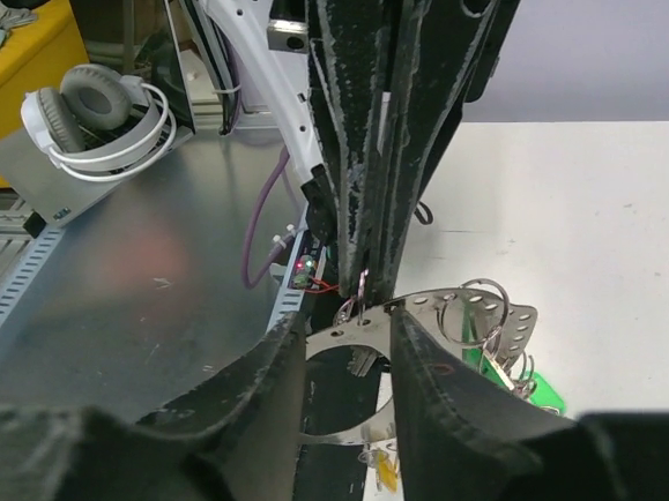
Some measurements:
(1) Tell me how far into the scene pixel (64, 167) sits, measured from the camera. A rough figure will do. Say it as you would aloud.
Solution: seventy-one centimetres
(2) Tell me how far into the scene pixel (344, 161) sits, measured from the camera. A rough figure will do. Say it as you would aloud.
Solution: thirteen centimetres
(3) Tell me how far into the scene pixel (6, 352) sits, measured from the camera. A rough figure will do. Say it as you would aloud.
Solution: fifty-eight centimetres
(4) Tell me how far into the scene pixel (292, 194) sits, measured from the camera. A rough figure will do. Say it as you would aloud.
Solution: sixty-seven centimetres
(5) Tell me how far into the scene pixel (194, 97) sits, measured from the camera. A rough figure will do. Say it as you would aloud.
Solution: seventy-nine centimetres
(6) Tell me how far into the scene pixel (298, 470) sits, measured from the camera. A rough figure will do. Say it as you would aloud.
Solution: forty-three centimetres
(7) Roughly how far is pixel (64, 167) from pixel (344, 161) in the actual scene? A rough figure will do. Say it as you would aloud.
Solution: seventy centimetres
(8) Are the camera and pixel (218, 194) separated by more than 200 centimetres?
Solution: no
